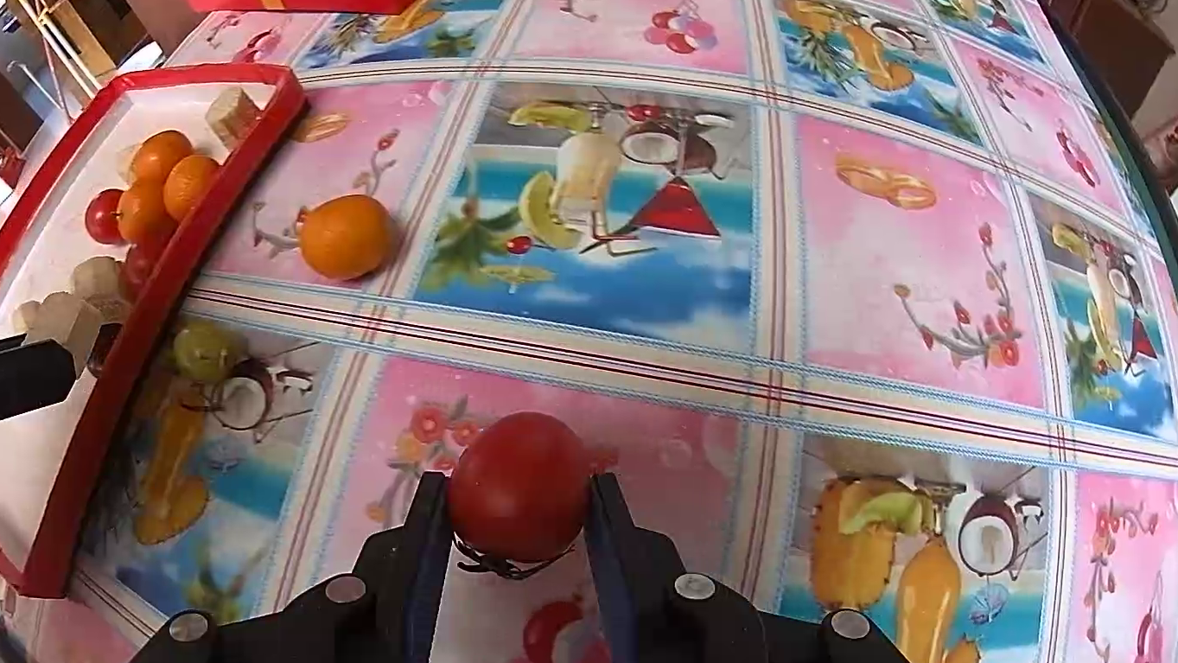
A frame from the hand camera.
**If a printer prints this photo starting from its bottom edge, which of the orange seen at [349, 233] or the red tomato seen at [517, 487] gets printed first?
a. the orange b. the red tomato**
b

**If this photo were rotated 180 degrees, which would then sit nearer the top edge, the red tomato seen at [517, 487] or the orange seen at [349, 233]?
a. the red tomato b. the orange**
a

